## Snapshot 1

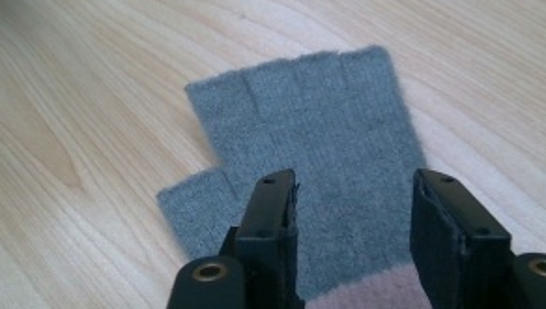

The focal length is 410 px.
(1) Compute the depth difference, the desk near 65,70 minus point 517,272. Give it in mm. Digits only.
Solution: 158
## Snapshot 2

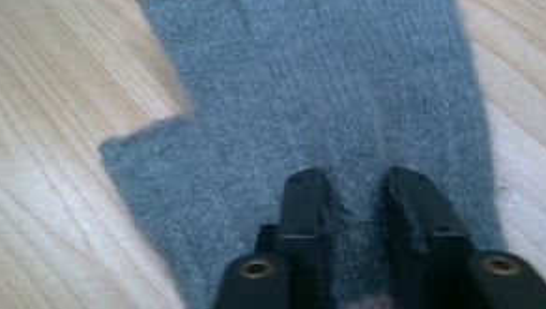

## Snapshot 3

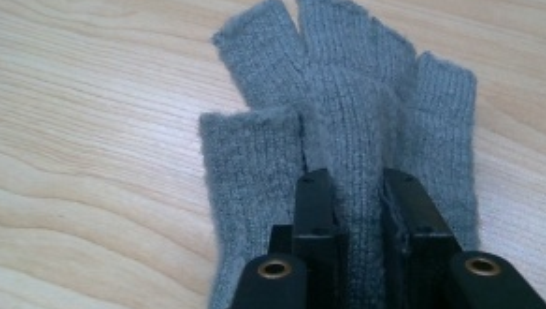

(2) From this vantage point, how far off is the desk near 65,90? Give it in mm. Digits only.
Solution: 217
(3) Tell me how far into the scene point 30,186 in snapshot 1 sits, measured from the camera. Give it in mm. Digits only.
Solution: 196
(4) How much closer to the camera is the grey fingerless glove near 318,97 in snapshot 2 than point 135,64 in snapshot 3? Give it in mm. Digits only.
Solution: 117
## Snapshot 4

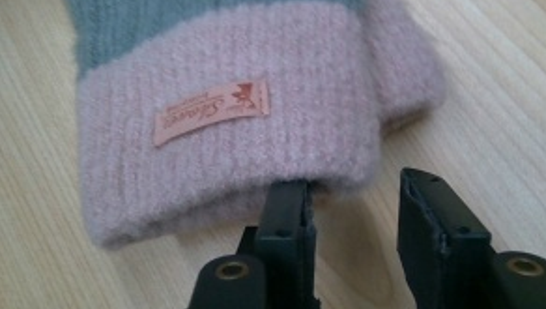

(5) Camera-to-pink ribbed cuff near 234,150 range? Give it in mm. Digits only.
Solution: 101
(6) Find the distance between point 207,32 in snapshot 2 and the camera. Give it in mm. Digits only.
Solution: 111
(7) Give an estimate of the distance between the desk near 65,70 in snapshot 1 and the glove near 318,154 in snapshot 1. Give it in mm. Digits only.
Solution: 138
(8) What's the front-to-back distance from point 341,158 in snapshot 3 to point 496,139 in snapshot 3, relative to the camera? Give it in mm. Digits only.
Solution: 55
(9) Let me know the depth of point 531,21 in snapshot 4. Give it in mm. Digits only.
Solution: 128
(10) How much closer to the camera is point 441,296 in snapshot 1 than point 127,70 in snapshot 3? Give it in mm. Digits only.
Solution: 143
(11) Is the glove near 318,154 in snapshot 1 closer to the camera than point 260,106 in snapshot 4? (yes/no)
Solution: No
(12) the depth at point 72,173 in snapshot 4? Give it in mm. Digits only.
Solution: 149
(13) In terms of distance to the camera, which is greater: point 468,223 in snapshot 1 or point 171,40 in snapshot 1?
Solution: point 171,40 in snapshot 1
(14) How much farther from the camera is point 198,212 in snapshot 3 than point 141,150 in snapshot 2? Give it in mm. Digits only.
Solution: 67
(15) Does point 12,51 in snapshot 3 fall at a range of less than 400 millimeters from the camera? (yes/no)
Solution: Yes
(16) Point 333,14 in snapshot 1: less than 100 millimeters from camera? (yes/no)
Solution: No
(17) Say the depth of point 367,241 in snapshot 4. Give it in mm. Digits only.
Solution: 124
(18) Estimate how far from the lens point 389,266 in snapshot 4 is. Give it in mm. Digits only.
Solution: 120
